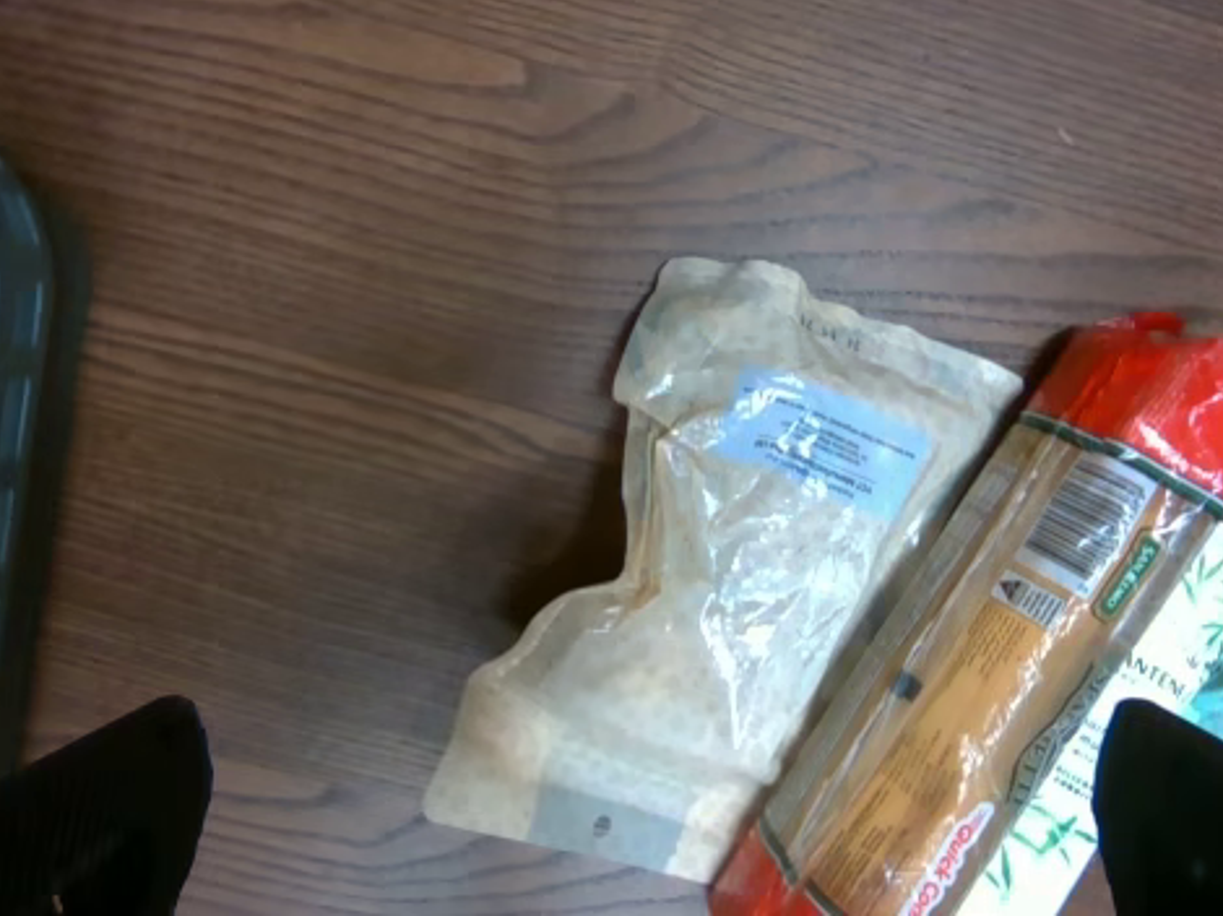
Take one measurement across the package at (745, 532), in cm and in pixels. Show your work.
Real span ~ 21.8 cm
Endpoints: (596, 852), (849, 310)
Span in the image = sqrt((849 - 596)**2 + (852 - 310)**2) = 598 px
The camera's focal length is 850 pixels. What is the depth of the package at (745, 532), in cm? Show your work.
Depth = focal length * real span / span in the image = 850 * 21.8 / 598 = 31.0 cm
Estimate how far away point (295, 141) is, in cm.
30.4
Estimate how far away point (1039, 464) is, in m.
0.288
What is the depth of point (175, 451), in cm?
31.5
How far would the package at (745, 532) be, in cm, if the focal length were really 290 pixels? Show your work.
Depth = focal length * real span / span in the image = 290 * 21.8 / 598 = 10.6 cm
